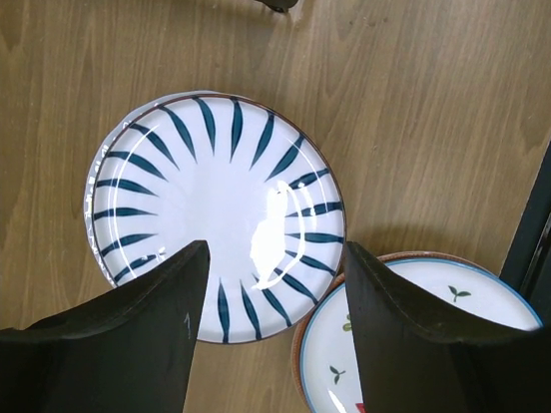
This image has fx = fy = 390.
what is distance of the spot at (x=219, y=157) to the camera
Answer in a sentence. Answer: The depth is 302 millimetres.
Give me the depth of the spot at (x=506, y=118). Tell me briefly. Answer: 308 millimetres from the camera.
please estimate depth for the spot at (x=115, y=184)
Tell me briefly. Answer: Close to 315 millimetres.
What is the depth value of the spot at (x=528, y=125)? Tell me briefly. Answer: Maybe 307 millimetres.
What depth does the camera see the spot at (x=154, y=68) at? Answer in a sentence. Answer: I'd say 333 millimetres.
